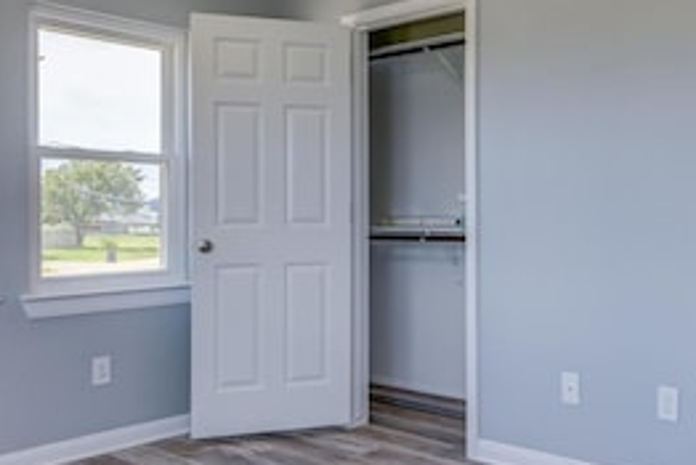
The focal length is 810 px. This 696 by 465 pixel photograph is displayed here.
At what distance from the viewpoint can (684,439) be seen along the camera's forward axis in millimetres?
2852

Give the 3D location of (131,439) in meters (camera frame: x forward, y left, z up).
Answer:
(4.05, 0.98, -0.96)

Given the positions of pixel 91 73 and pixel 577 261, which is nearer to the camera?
pixel 577 261

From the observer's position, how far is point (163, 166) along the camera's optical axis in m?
4.23

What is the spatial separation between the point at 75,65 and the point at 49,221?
73 centimetres

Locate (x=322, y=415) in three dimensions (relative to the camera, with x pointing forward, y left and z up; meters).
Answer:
(4.15, 0.10, -0.90)

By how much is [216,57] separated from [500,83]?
4.63 feet

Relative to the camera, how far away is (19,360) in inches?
146

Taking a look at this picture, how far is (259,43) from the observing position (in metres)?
4.03

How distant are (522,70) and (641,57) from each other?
1.84 feet

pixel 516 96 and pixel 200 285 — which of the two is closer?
pixel 516 96

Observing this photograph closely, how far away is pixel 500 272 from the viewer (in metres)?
3.45

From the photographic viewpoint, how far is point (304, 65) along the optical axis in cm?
409

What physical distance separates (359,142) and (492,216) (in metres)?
0.99

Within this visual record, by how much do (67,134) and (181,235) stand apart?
75 cm

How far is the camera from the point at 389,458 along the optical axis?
366 cm

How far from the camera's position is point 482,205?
3512 millimetres

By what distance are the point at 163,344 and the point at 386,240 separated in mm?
1352

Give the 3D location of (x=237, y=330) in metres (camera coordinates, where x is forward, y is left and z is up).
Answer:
(4.04, 0.50, -0.46)

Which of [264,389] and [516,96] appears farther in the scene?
[264,389]

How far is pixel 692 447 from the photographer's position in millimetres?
2829
